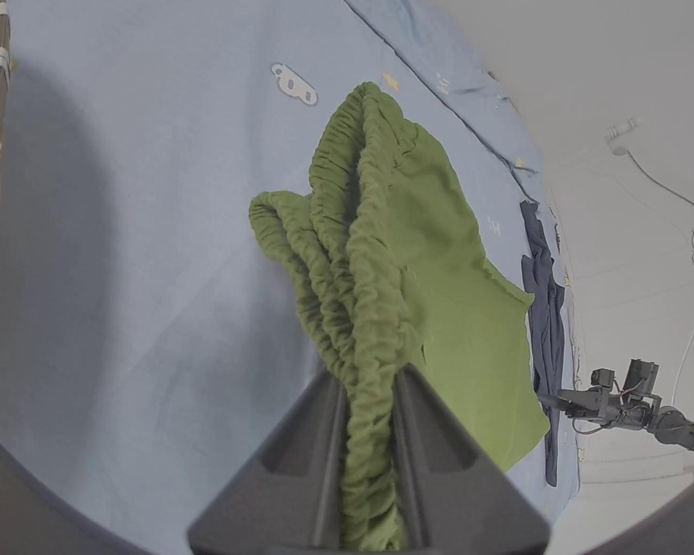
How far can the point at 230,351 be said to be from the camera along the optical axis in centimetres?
14.5

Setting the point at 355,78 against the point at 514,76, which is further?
the point at 514,76

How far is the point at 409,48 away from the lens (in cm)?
37.0

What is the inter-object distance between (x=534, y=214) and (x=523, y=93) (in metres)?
1.15

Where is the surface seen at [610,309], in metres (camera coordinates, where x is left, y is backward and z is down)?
(-0.925, -0.731, 0.159)

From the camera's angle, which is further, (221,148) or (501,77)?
(501,77)

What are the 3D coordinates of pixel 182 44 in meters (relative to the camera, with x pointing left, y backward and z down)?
(0.127, -0.138, -0.164)

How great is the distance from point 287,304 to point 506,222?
523 mm

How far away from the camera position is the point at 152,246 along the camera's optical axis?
125 mm

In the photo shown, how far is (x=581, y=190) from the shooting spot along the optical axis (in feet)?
2.95

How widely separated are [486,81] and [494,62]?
1.00 meters

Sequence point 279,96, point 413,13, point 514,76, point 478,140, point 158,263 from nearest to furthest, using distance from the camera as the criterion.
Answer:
1. point 158,263
2. point 279,96
3. point 413,13
4. point 478,140
5. point 514,76

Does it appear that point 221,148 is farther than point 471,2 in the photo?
No

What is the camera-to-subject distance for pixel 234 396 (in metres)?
0.14

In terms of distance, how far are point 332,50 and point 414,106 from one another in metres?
0.16

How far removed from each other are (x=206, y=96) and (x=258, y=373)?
0.18m

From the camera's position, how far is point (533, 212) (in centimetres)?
68.5

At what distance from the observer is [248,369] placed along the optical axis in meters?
0.15

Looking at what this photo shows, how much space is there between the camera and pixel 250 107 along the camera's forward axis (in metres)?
0.17

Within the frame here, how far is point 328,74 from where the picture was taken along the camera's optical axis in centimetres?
23.6

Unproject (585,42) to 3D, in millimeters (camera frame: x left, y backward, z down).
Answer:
(-1260, -775, -1181)

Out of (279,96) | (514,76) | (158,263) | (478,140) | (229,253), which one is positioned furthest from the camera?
(514,76)

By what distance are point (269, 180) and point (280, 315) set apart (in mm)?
91
